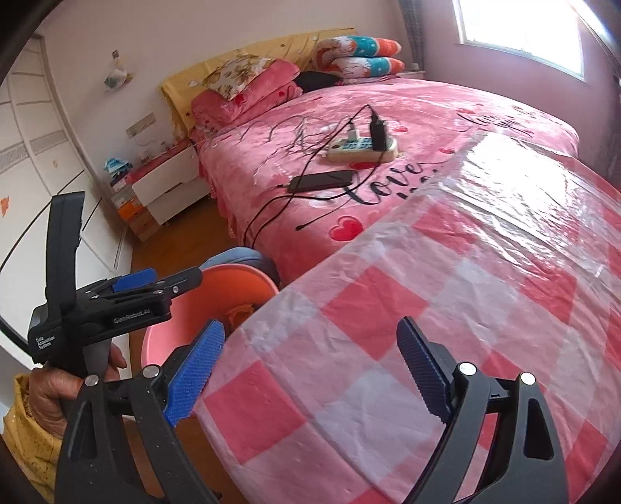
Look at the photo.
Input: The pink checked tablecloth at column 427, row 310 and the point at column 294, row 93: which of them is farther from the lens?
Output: The point at column 294, row 93 is the more distant one.
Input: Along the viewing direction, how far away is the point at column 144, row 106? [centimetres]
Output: 123.3 centimetres from the camera.
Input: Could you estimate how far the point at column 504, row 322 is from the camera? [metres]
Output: 0.122 metres or so.
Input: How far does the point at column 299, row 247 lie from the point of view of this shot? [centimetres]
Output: I'd say 37.8 centimetres.
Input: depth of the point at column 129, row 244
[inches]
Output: It's 59.3 inches away.
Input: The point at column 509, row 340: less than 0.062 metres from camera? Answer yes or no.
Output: No
